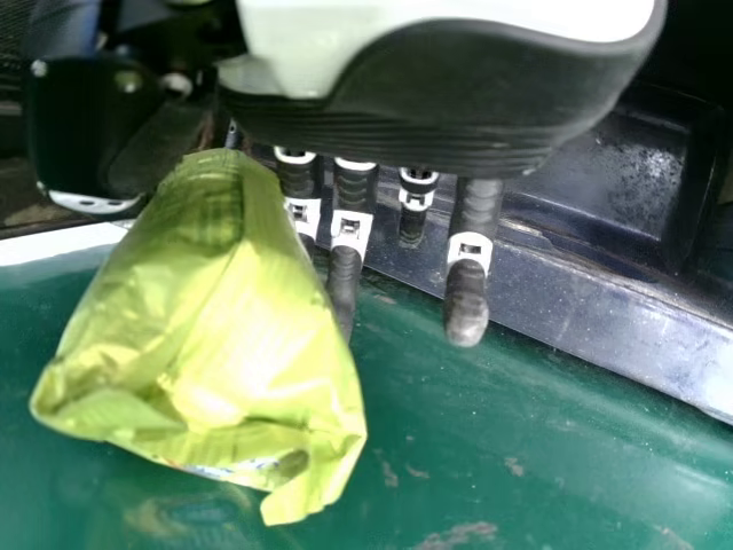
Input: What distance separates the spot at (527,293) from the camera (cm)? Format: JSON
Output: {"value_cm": 18.7}
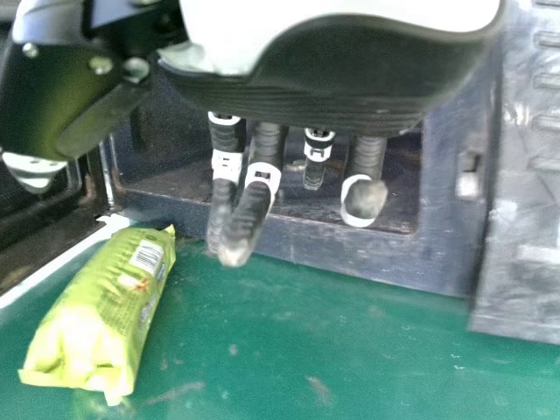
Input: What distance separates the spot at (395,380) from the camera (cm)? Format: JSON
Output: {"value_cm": 14.1}
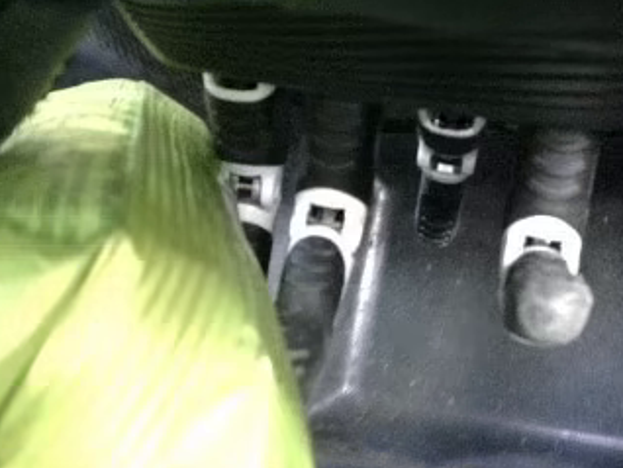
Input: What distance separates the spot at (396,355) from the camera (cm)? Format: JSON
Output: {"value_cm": 43.1}
